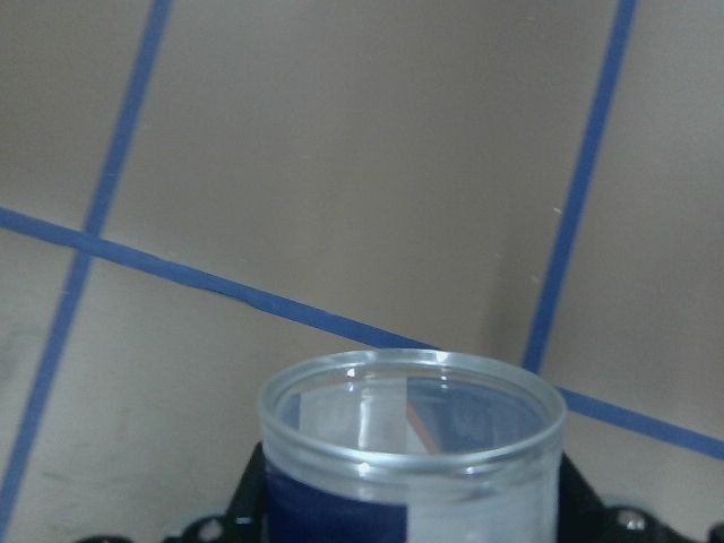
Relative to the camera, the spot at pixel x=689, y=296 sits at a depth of 11 inches.
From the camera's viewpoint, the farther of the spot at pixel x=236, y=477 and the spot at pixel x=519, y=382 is the spot at pixel x=236, y=477.
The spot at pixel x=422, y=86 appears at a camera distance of 11 inches.
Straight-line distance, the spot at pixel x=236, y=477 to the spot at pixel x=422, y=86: 9 inches.
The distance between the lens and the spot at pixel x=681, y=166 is 11 inches.
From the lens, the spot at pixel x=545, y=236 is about 11 inches away.
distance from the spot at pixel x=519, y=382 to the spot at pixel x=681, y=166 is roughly 6 inches
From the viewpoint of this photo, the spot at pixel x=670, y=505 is 11 inches away.
